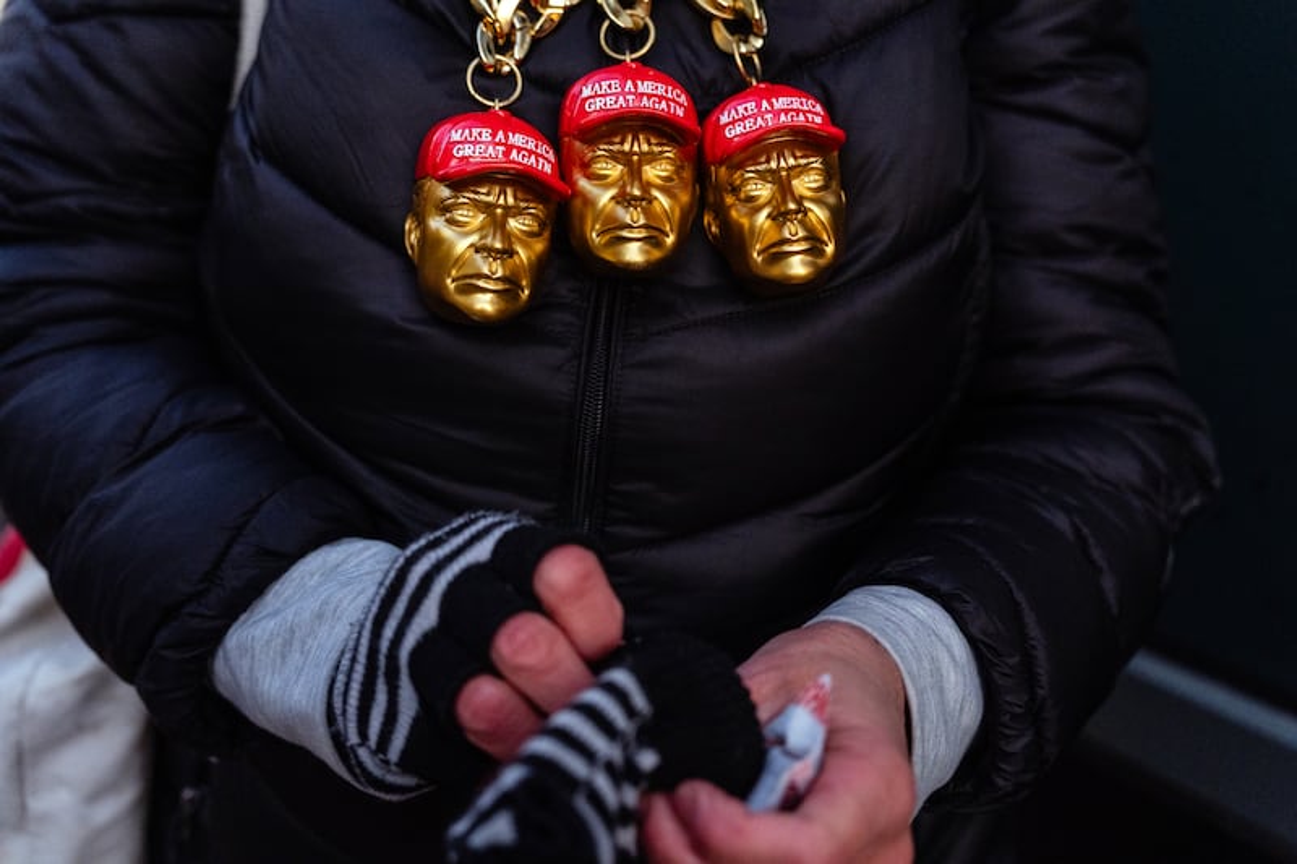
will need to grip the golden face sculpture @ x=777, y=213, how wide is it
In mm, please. 54 mm.
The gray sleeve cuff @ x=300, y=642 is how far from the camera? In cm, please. 73.5 cm.
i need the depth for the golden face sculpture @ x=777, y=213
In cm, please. 75.2 cm.
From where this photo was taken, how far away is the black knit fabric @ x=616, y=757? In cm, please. 61.8 cm.
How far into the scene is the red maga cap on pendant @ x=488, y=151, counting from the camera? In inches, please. 28.9 in.
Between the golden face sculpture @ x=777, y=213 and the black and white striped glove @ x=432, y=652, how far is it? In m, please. 0.217 m.
